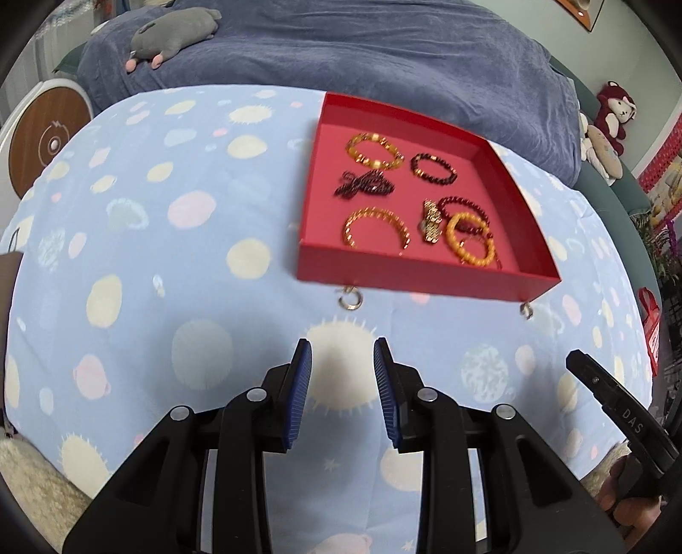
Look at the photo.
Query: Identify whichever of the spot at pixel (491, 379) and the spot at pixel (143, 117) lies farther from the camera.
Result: The spot at pixel (143, 117).
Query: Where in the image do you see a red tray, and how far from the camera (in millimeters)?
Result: (426, 275), 180 mm
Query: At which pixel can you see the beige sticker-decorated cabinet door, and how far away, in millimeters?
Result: I can't see the beige sticker-decorated cabinet door here.
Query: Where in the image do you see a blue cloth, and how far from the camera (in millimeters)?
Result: (170, 264), 175 mm
